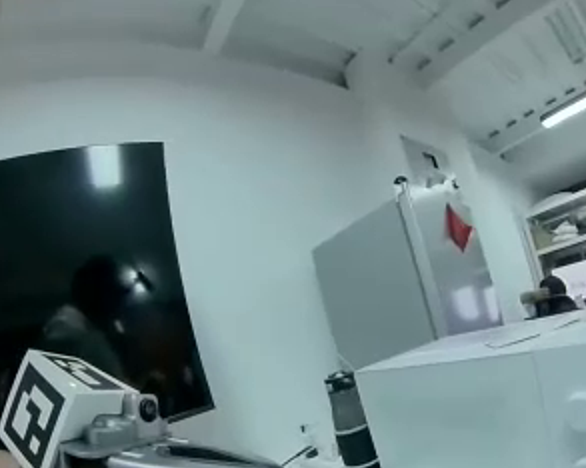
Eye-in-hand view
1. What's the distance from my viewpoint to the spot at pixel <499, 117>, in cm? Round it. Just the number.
283
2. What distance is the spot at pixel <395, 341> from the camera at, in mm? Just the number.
948
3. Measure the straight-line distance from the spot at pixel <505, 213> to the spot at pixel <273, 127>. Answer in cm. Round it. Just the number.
239
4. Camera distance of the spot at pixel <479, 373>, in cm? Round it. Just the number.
29
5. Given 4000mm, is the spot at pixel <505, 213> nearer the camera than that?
Yes.
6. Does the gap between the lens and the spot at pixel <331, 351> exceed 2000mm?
No.
